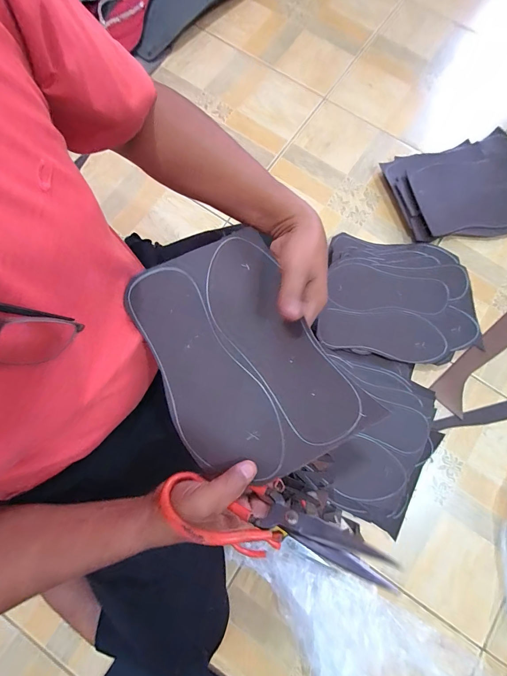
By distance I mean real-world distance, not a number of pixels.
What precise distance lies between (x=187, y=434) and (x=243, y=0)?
3.548ft

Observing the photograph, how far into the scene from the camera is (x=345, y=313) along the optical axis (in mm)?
611

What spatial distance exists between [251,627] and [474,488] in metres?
0.459

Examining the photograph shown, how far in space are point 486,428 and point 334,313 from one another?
363mm

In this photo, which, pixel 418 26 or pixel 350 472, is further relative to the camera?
pixel 418 26

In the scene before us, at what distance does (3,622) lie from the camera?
0.516m

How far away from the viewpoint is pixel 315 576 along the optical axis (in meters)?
0.526

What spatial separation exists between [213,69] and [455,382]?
0.908 meters

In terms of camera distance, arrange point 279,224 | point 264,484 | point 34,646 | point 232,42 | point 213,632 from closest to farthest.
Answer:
1. point 264,484
2. point 279,224
3. point 213,632
4. point 34,646
5. point 232,42

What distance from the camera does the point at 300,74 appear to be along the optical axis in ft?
2.598

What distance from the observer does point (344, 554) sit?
0.273m

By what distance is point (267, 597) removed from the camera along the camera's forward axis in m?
0.537

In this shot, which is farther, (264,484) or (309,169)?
(309,169)

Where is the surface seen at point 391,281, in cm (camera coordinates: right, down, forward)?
(27.1, -11.1, 63.0)

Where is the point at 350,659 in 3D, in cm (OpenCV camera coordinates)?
(14.4, 47.7, 47.6)

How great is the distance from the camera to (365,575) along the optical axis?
0.858 ft

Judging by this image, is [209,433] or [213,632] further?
[213,632]

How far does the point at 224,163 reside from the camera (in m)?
0.348

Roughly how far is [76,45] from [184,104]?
123mm

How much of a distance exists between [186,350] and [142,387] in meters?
0.078

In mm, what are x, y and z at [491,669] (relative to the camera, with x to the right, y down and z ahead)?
(386, 538, 521)

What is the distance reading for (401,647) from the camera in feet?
1.715

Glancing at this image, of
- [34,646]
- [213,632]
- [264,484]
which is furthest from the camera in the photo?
[34,646]
